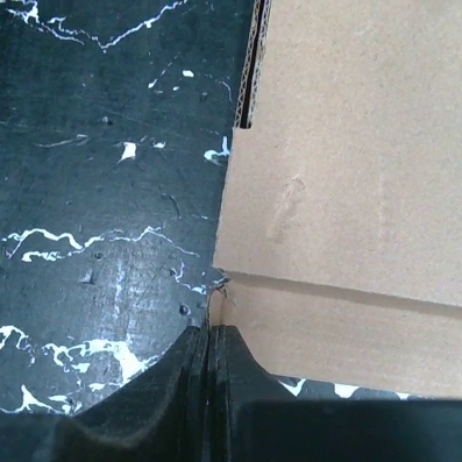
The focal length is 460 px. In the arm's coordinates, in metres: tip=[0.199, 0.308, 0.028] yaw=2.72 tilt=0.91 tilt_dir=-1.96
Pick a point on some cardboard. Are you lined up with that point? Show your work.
Cardboard: at (412, 229)
Where the gripper would land if lowered vertically: (208, 335)
Gap right in the image ≈ 0.058 m
Gap up in the image ≈ 0.030 m
Image right, in the arm's axes = (cos(yaw), sin(yaw)) = (cos(2.72), sin(2.72)) = (-0.912, 0.409)
Image up, in the arm's axes = (-sin(yaw), cos(yaw)) = (-0.409, -0.912)
Move = gap right · image right + gap up · image up = 0.058 · (-0.912, 0.409) + 0.030 · (-0.409, -0.912) = (-0.065, -0.004) m
Target = tip + move = (0.199, 0.308) + (-0.065, -0.004) = (0.134, 0.304) m
Distance to move = √((-0.065)² + (-0.004)²) = 0.065 m
Lined up (within 0.02 m)? 0.065 ≥ 0.02, so no
